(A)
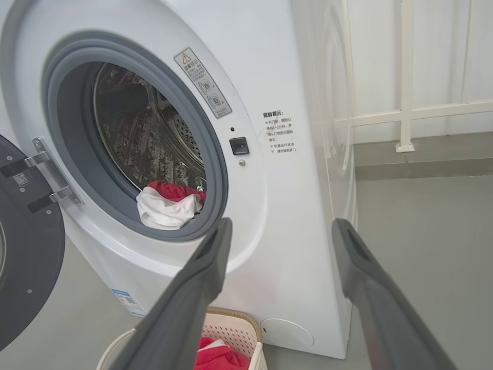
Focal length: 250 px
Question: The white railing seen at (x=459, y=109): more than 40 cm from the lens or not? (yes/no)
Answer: Yes

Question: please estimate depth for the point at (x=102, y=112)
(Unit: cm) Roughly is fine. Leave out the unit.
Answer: 50

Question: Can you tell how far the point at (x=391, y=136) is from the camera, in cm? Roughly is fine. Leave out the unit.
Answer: 95

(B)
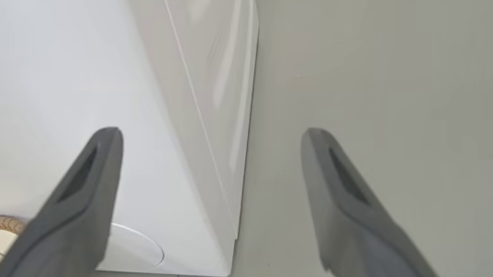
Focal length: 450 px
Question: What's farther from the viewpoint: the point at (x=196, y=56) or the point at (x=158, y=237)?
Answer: point at (x=158, y=237)

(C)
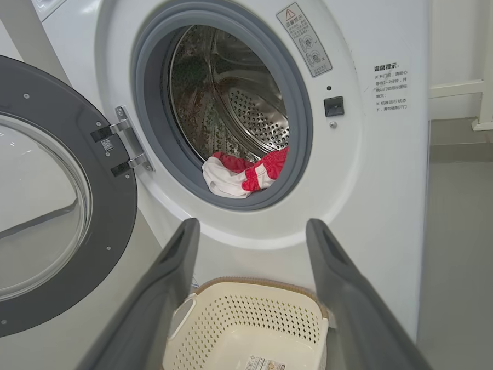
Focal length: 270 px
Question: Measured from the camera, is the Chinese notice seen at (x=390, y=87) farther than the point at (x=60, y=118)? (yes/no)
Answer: No

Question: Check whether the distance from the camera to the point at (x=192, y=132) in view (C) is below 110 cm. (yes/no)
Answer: Yes

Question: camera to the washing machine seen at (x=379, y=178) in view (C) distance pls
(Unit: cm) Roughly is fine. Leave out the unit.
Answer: 31

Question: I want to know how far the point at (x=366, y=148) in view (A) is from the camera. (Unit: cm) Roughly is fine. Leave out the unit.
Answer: 100

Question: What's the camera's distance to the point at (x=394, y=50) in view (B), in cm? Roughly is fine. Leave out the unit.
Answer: 64

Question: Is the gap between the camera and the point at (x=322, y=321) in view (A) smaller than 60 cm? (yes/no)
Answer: Yes

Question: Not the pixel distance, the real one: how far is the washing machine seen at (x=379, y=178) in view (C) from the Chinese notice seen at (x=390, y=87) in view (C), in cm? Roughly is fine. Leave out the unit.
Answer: 10

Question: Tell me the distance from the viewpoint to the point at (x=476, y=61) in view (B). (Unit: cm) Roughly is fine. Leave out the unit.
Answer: 60

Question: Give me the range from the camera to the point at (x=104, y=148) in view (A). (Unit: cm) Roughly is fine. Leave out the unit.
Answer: 52

